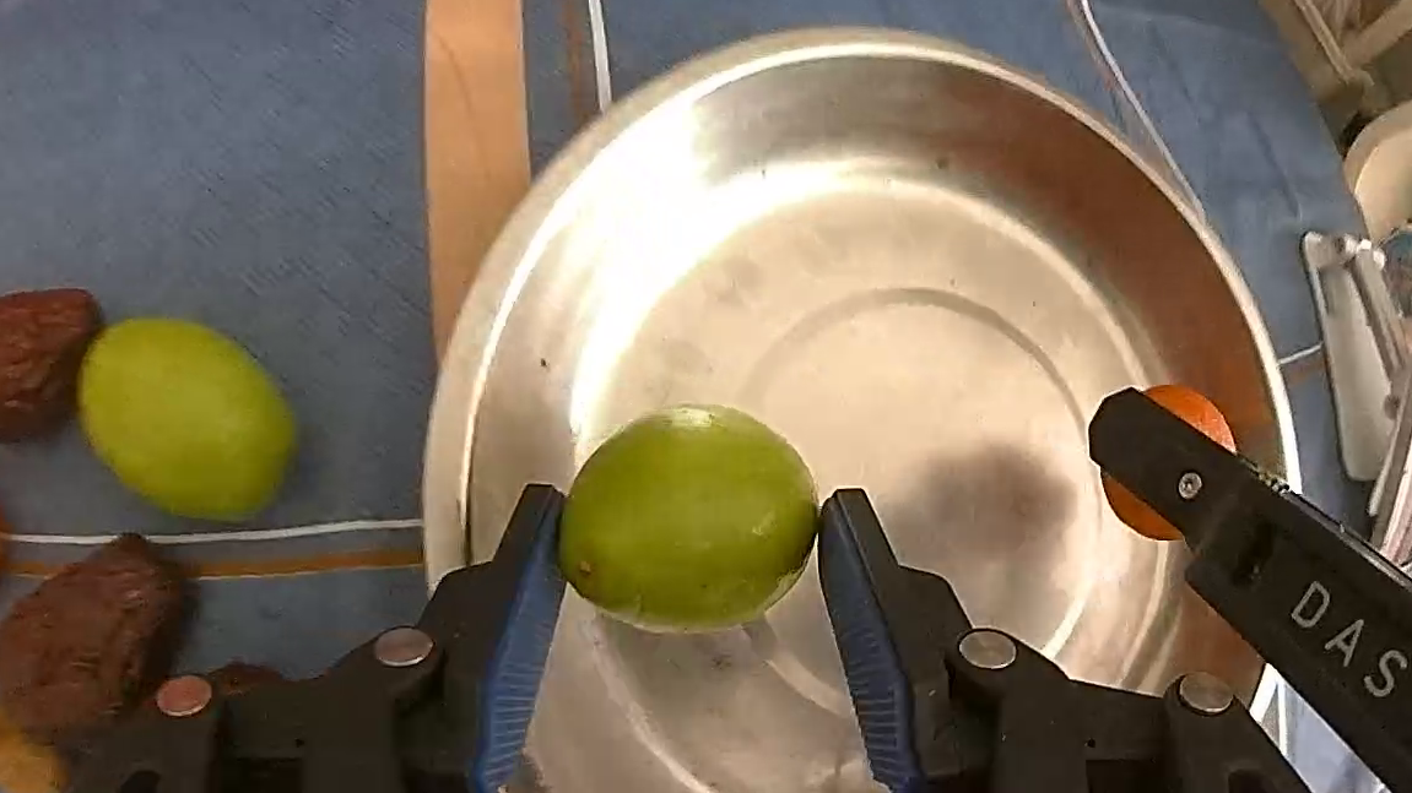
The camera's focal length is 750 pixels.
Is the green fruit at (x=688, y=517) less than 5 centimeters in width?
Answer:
yes
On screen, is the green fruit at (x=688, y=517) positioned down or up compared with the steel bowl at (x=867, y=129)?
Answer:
down
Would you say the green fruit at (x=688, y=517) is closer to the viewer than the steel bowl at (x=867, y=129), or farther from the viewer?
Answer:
closer
